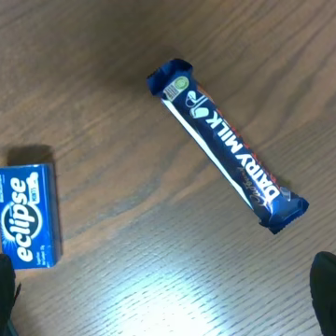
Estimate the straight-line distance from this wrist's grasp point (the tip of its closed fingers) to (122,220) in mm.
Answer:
150

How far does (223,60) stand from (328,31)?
8.5cm

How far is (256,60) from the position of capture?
0.239 metres

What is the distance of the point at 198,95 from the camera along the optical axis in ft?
0.697

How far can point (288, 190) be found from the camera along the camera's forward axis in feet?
0.741

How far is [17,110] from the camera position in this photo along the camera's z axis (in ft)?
0.788

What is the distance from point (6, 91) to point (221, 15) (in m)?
0.183

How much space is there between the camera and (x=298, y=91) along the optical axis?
239 mm

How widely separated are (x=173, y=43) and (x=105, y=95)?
0.069 metres

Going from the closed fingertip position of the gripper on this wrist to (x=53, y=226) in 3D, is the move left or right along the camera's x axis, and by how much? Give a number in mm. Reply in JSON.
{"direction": "left", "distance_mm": 83}

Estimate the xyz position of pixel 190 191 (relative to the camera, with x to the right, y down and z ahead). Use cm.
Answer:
(1.8, 1.9, 24.1)

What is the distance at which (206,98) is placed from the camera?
21.3 cm

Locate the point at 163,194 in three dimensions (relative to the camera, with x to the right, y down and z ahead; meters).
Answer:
(-0.004, 0.021, 0.241)

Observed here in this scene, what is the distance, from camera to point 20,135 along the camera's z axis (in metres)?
0.240

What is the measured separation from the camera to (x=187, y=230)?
241mm

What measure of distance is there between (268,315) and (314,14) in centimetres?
24.0

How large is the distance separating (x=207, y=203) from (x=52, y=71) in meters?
0.163

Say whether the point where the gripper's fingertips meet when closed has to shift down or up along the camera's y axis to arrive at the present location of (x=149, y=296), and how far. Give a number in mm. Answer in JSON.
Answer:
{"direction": "down", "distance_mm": 68}

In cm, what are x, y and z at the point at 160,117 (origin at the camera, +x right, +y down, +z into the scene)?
(-0.6, -4.0, 24.0)

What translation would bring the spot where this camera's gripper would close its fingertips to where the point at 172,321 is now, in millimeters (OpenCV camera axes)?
(7, 89, 147)

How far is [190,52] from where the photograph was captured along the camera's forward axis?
0.785 feet

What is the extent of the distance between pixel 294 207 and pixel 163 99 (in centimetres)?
12.3
